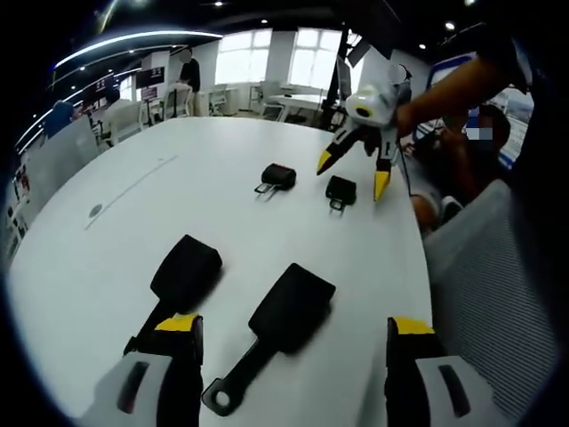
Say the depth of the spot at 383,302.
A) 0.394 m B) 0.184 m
B)
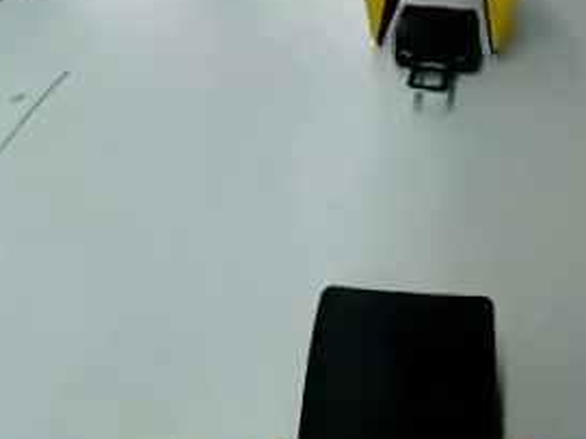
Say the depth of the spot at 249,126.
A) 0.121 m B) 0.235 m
B)
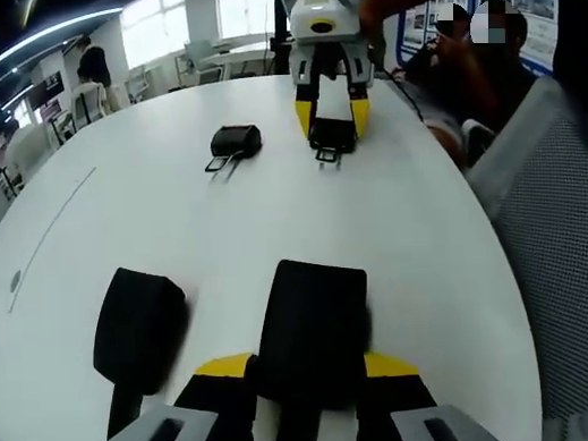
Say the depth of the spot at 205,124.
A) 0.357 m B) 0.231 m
A)
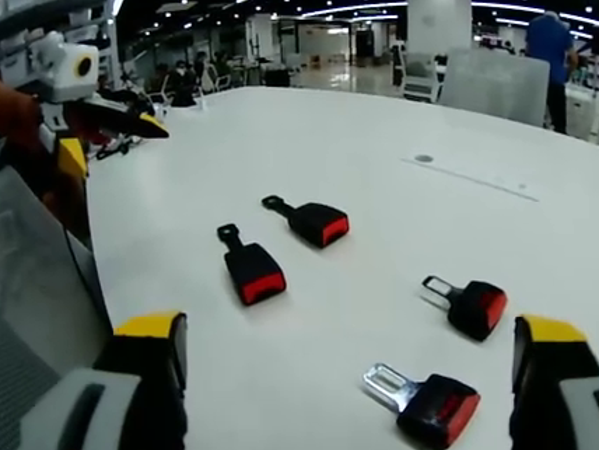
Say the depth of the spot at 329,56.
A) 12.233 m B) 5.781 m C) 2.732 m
B)
